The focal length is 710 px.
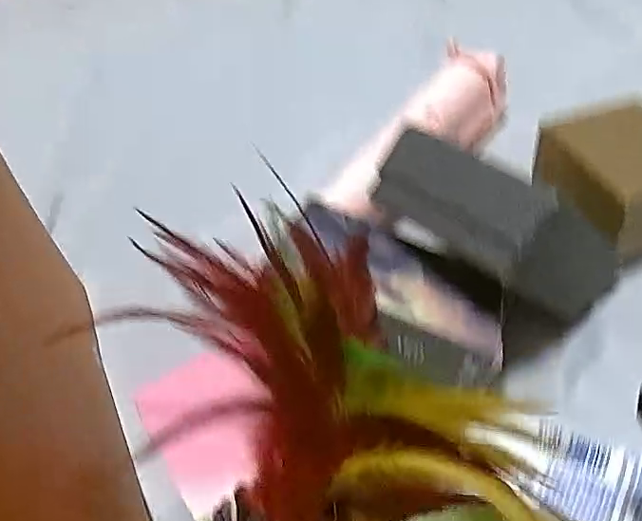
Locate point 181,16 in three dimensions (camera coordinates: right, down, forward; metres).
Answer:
(-0.152, -0.259, 0.707)

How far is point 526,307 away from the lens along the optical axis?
1.047 feet

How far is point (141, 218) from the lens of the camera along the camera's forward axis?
1.496ft

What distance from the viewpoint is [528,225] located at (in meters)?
0.270

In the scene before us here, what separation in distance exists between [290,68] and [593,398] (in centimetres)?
37.6

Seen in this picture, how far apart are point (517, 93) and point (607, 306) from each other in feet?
0.657

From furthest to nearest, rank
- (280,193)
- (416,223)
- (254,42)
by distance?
(254,42), (280,193), (416,223)

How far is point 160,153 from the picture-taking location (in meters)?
0.511

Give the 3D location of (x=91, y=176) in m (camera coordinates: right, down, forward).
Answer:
(-0.174, -0.068, 0.517)

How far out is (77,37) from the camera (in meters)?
0.750

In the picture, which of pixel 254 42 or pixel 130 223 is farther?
pixel 254 42

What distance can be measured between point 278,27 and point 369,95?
177 mm

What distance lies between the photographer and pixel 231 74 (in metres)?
0.575

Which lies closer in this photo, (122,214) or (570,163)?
(570,163)

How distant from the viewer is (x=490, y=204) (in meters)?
0.282

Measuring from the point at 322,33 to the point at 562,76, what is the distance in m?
0.219

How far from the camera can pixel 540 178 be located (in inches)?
14.10

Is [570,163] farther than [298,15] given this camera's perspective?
No

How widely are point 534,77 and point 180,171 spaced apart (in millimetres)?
252

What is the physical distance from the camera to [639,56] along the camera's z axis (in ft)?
1.545

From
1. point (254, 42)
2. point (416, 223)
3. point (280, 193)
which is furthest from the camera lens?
point (254, 42)

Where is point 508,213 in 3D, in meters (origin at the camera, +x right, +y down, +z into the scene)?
(0.074, -0.020, 0.277)

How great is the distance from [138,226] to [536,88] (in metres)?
0.277
